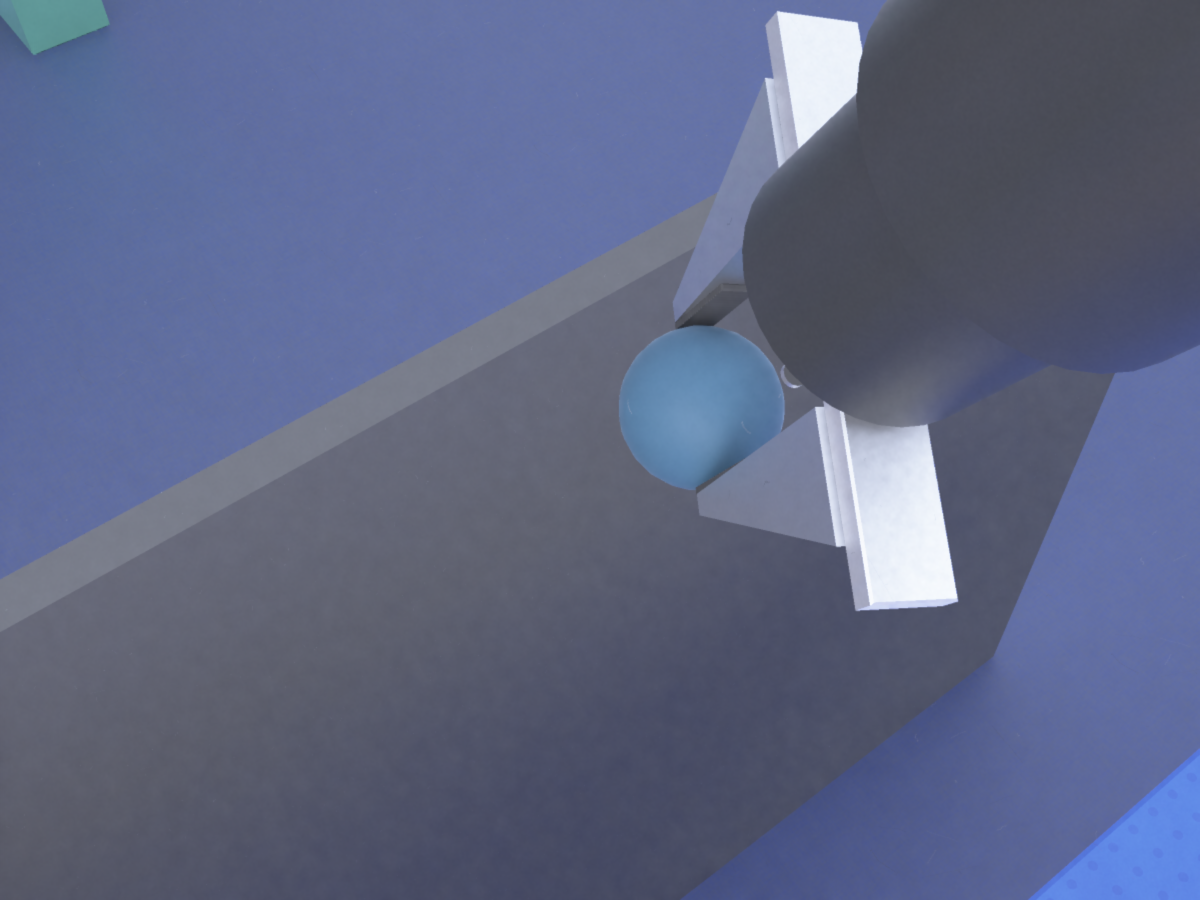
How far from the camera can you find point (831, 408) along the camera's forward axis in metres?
0.255

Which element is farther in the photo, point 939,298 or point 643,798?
point 643,798

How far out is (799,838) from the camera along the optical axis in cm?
122.8

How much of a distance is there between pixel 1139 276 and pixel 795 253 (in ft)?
0.221

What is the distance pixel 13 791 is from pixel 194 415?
3.537 feet

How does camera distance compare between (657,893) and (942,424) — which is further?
(657,893)

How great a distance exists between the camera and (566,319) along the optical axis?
536mm

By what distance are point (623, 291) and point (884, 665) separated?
0.664 meters

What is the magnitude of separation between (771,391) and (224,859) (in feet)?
1.458

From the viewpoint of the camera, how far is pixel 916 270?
8.15 inches

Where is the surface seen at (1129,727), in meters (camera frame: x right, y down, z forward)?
(0.504, 0.264, 1.290)

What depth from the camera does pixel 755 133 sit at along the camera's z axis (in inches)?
11.05

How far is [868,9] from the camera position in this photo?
2013 mm

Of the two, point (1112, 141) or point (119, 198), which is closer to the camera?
point (1112, 141)

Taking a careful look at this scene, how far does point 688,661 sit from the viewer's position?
848 mm

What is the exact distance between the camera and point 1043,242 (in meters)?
0.178

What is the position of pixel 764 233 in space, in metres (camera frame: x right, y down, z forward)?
(0.029, -0.038, 0.241)

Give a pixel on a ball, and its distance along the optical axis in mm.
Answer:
(699, 404), 308 mm
